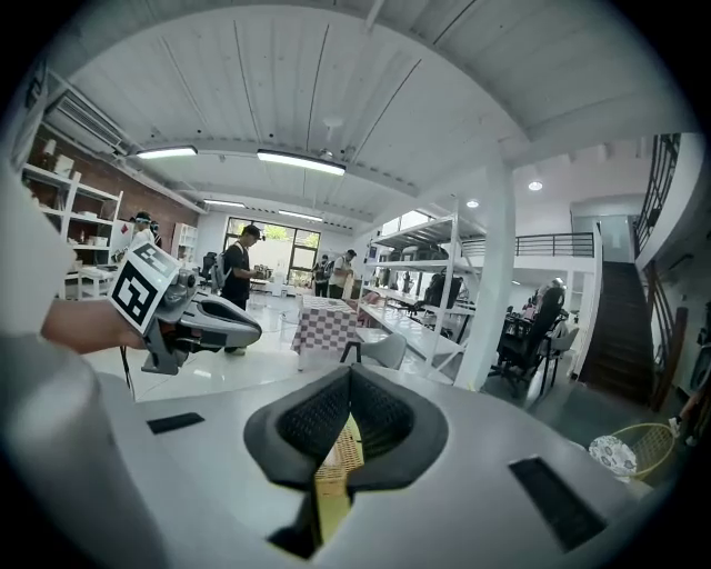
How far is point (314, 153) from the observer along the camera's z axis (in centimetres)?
212.7

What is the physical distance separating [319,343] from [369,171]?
259.1 centimetres

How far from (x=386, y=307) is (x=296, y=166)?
3.08 m

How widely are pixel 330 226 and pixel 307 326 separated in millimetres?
3785

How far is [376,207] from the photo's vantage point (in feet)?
12.44

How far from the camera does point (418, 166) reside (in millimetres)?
2061

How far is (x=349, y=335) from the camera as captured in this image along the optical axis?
6.162 feet

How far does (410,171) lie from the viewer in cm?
223.7

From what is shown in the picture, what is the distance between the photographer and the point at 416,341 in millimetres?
1640

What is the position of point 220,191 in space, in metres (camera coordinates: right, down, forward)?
(-3.269, -2.213, 3.184)

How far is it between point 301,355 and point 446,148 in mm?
2980

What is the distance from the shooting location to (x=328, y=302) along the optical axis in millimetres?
2182

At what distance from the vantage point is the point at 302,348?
5.712 ft

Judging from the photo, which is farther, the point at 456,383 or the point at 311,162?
the point at 311,162

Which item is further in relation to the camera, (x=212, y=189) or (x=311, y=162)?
(x=212, y=189)

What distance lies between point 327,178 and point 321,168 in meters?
0.97

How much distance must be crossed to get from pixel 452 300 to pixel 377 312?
1423 millimetres

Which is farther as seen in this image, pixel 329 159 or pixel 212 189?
pixel 212 189

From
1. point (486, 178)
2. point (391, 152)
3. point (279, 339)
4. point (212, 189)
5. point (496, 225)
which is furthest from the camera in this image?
point (212, 189)

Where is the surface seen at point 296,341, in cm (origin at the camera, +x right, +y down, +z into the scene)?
(-61.3, 63.6, 167.5)

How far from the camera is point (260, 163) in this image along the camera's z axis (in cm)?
242.3

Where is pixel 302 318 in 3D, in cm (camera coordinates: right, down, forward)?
(-54.0, 38.7, 171.1)

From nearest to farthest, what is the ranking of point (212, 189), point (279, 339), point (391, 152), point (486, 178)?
point (486, 178), point (391, 152), point (279, 339), point (212, 189)
